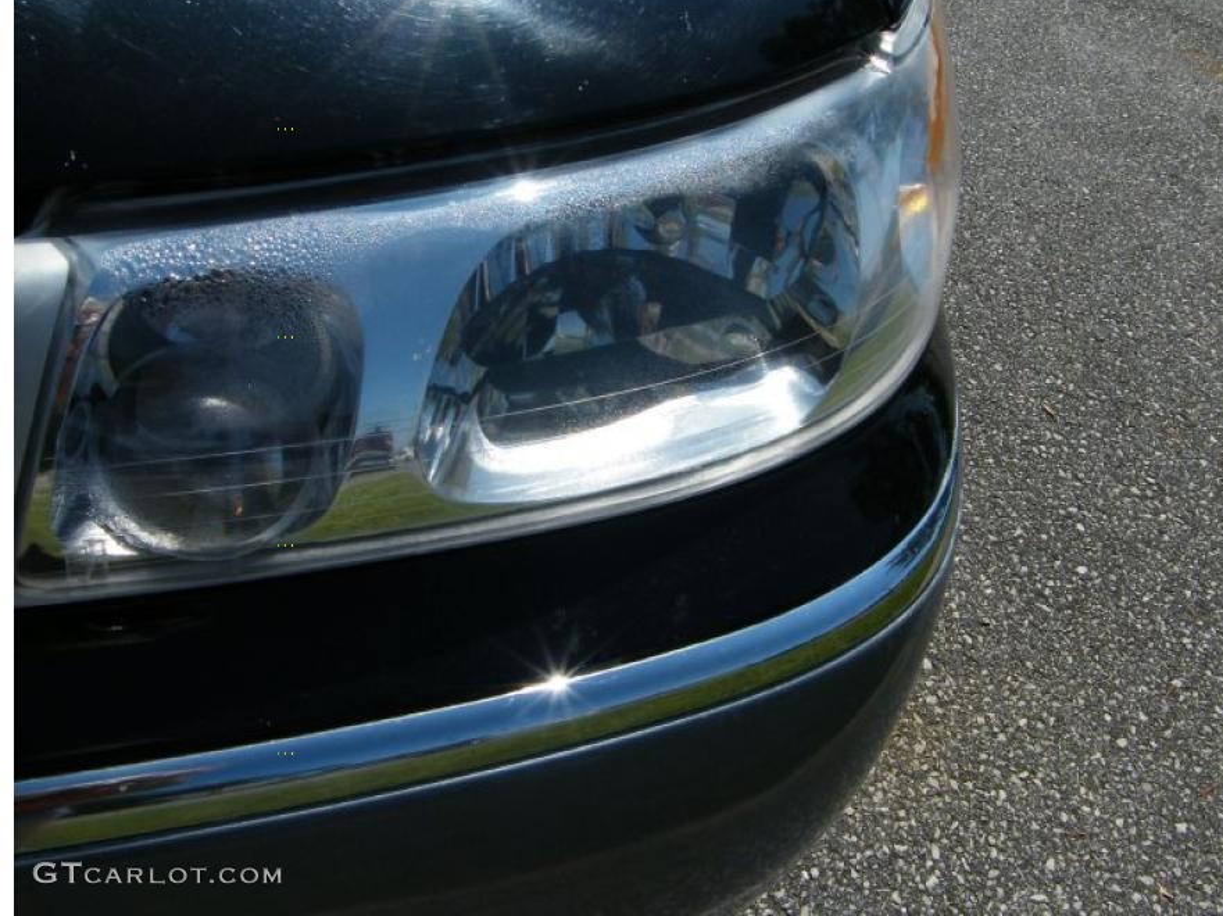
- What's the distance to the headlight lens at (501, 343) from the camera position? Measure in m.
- The camera is 1.069 m from the headlight lens at (501, 343).
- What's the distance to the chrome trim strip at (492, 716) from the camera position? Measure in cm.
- I'd estimate 105.7 cm.
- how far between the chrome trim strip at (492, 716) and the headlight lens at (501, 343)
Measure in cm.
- Just about 19.0 cm.
